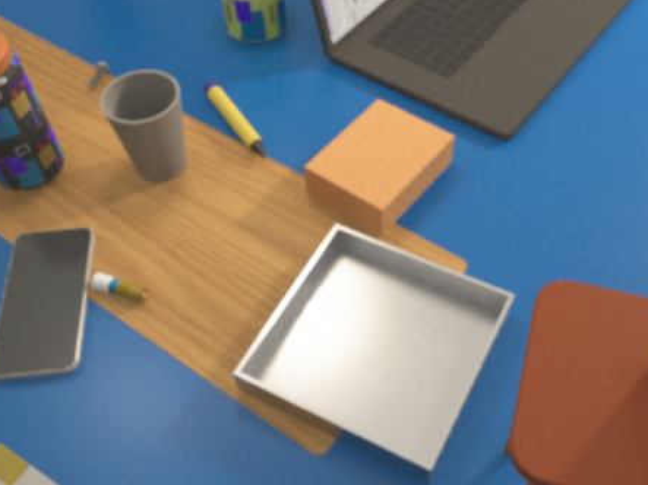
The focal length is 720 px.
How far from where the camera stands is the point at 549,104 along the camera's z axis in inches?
30.97

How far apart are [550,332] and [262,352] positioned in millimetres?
290

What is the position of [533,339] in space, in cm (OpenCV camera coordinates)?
(10.7, 5.0, 36.7)

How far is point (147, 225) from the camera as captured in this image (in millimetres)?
707

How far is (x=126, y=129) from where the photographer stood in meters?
0.672

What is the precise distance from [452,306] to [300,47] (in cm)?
39.8

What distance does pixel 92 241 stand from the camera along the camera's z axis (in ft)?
2.260

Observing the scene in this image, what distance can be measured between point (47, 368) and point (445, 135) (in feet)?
1.387

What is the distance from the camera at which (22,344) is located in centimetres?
62.0

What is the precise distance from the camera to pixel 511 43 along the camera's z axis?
83.5 cm

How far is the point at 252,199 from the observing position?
721 mm

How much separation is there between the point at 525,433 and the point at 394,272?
0.326 m

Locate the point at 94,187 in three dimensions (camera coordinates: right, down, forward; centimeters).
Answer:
(-23.4, -5.6, 74.1)

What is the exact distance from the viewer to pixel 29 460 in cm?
56.3

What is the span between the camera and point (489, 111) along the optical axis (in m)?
0.767

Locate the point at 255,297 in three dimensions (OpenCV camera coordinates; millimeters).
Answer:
(-62, 50, 648)
